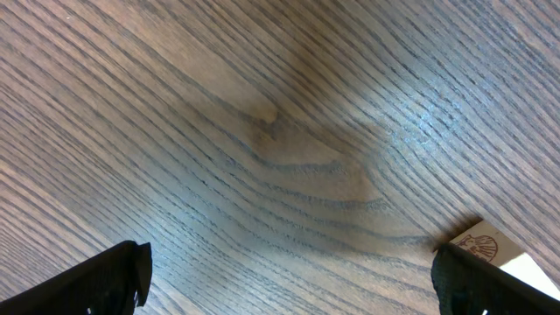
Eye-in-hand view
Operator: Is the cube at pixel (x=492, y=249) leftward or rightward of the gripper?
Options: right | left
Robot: right
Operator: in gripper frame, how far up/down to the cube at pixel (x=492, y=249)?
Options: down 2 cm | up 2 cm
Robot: down 2 cm
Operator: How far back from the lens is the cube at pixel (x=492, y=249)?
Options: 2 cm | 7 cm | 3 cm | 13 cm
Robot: 13 cm
